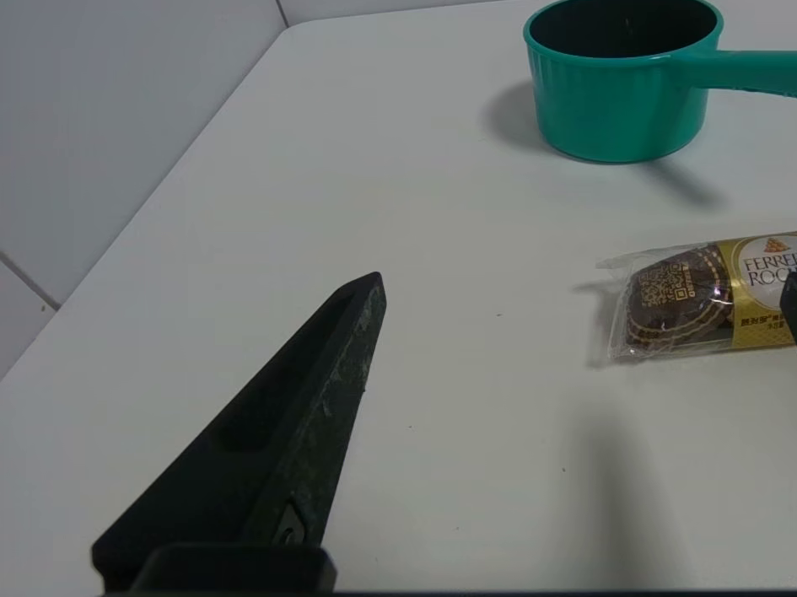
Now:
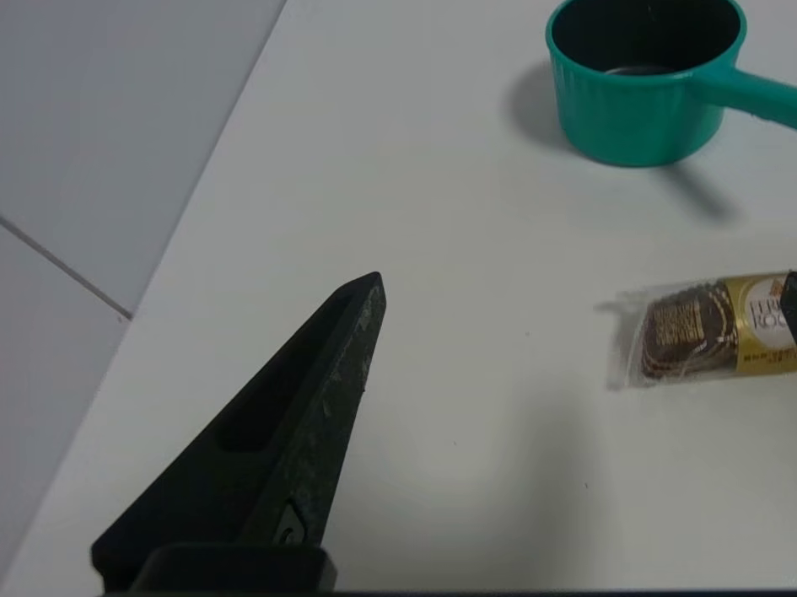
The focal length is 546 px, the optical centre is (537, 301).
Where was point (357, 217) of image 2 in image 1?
[323, 212]
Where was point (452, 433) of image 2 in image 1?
[409, 416]
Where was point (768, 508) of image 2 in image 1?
[781, 488]
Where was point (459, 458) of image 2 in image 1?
[415, 442]
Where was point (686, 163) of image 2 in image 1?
[669, 159]
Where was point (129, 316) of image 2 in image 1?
[56, 306]
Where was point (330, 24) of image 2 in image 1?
[315, 56]
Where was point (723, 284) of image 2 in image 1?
[713, 245]
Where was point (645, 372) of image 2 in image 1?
[631, 341]
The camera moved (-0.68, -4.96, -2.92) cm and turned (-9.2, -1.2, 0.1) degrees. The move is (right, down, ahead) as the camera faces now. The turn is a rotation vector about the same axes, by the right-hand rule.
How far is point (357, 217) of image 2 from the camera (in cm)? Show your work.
In image 1: (323, 212)
Lens distortion: small
Without the rotation = (323, 212) rotated by (9.2, 1.2, -0.1) degrees = (328, 120)
Parallax in y = 120 − 217 = -97 px
Pixels from centre = 120 − 301 = -181 px
Depth = (focal length × move down − pixels from centre × move ahead) / parallax = (546 × (-4.96) − (-181) × (-2.92)) / (-97) = (-2708.16 − 528.52) / (-97) = -3236.68 / (-97) = 33.4 cm
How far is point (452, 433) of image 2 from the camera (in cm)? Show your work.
In image 1: (409, 416)
Lens distortion: small
Without the rotation = (409, 416) rotated by (9.2, 1.2, -0.1) degrees = (424, 327)
Parallax in y = 327 − 433 = -106 px
Pixels from centre = 327 − 301 = 26 px
Depth = (focal length × move down − pixels from centre × move ahead) / parallax = (546 × (-4.96) − 26 × (-2.92)) / (-106) = (-2708.16 − (-75.92)) / (-106) = -2632.24 / (-106) = 24.8 cm
